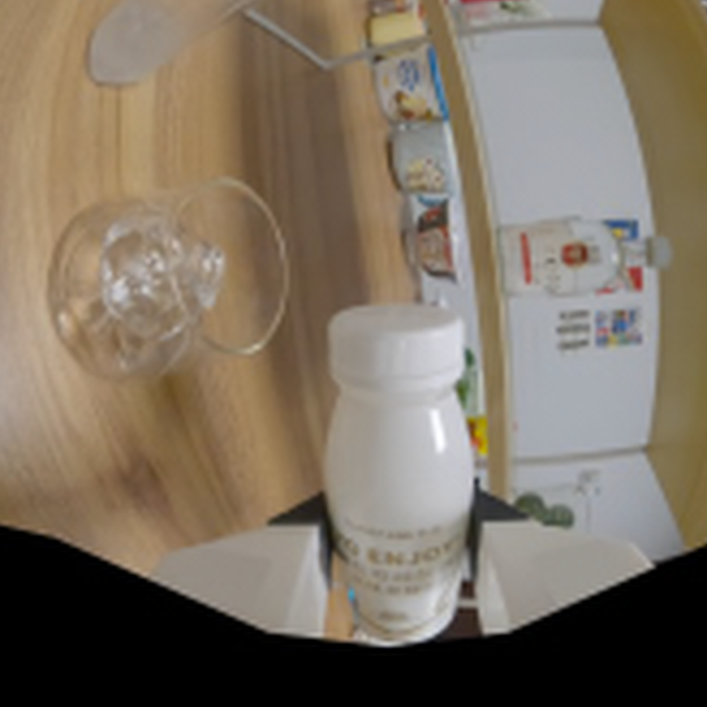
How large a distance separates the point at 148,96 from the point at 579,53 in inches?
87.82

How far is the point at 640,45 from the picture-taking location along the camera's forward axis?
5.83 inches

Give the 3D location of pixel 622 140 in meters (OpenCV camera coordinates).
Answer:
(1.409, -1.092, 1.356)

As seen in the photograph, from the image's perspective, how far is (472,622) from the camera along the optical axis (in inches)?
85.30

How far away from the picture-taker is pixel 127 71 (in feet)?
0.378

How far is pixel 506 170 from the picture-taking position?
167.6 centimetres

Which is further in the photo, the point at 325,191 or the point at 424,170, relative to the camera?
the point at 424,170

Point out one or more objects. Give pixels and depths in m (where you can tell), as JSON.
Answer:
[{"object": "clear glass cup", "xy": [165, 278]}, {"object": "white bottle", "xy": [398, 450], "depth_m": 0.095}, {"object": "wooden tabletop", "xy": [36, 148]}, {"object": "white cabinet", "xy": [553, 148], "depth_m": 1.536}]

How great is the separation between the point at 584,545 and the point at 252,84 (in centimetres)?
33.2

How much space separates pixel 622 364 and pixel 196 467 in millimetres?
2194

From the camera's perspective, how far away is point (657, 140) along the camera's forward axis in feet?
0.642

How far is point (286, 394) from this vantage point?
28.3 centimetres

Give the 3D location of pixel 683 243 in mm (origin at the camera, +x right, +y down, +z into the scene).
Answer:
(259, -78, 201)

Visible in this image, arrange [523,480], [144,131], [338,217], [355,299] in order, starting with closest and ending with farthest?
[144,131], [338,217], [355,299], [523,480]

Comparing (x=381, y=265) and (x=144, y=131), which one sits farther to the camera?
(x=381, y=265)

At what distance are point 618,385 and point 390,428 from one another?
7.346 ft

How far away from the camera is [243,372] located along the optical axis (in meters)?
0.240

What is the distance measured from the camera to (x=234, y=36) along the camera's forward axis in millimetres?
201
